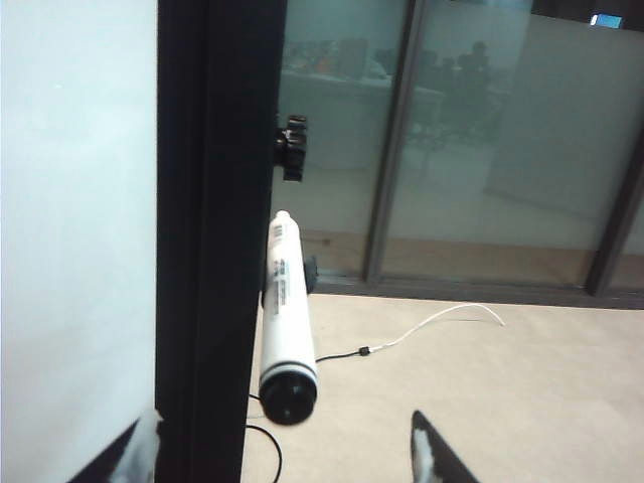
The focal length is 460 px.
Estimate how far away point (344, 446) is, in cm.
119.4
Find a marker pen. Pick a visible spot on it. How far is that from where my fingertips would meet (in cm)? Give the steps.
Where the fingertips would meet: pixel (284, 418), depth ≈ 9.6 cm
Marker pen: pixel (285, 324), depth ≈ 13.6 cm
Forward = object depth − fingertip depth = 13.6 − 9.6 = 4.0 cm
Right of the fingertips ≈ -0.4 cm
Down from the fingertips ≈ -1.2 cm
Straight-line distance = √(forward² + right² + down²) = √(4.0² + (-0.4)² + (-1.2)²) = 4.2 cm
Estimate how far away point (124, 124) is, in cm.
13.8
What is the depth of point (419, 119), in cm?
168.5
